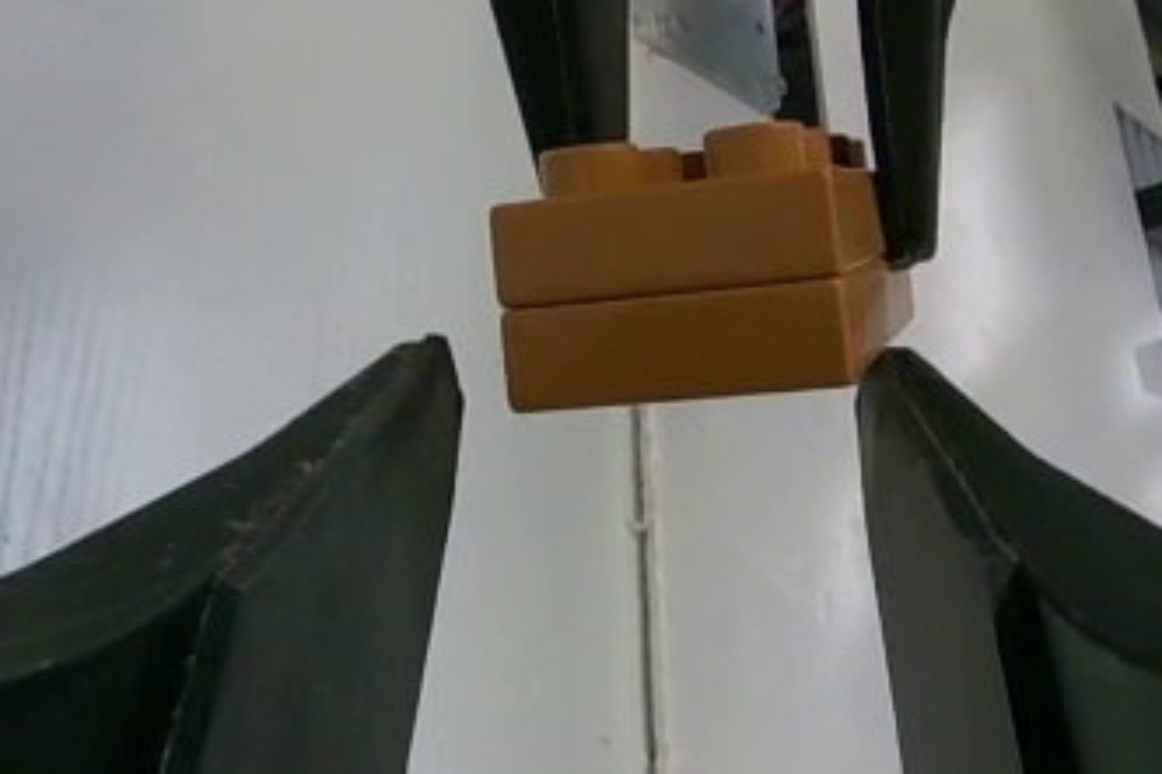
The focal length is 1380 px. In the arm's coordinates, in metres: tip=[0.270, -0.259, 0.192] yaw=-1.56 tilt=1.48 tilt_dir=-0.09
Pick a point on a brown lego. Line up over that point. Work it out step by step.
Brown lego: at (712, 274)
Going straight down, the gripper lands at: (651, 379)
Offset right in the image ≈ -0.017 m, after correcting for the viewing angle (in raw pixels, the point is right of the landing spot)
Offset up in the image ≈ -0.004 m
Image right, in the arm's axes = (cos(yaw), sin(yaw)) = (cos(-1.56), sin(-1.56)) = (0.011, -1.000)
Image up, in the arm's axes = (-sin(yaw), cos(yaw)) = (1.000, 0.011)
Move = offset right × image right + offset up × image up = -0.017 × (0.011, -1.000) + (-0.004) × (1.000, 0.011) = (-0.004, 0.017) m
New position = tip + move = (0.270, -0.259) + (-0.004, 0.017) = (0.266, -0.242) m
Length of the move = √((-0.004)² + 0.017²) = 0.017 m
Lined up to begin with (within 0.02 m)? 0.017 < 0.02, so yes
